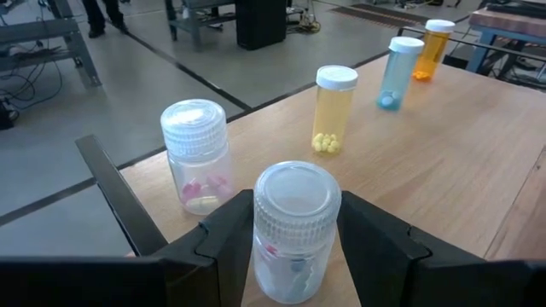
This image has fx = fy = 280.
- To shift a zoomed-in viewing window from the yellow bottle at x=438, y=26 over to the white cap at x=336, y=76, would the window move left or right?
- left
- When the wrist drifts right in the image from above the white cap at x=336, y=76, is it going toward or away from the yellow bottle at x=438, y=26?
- toward
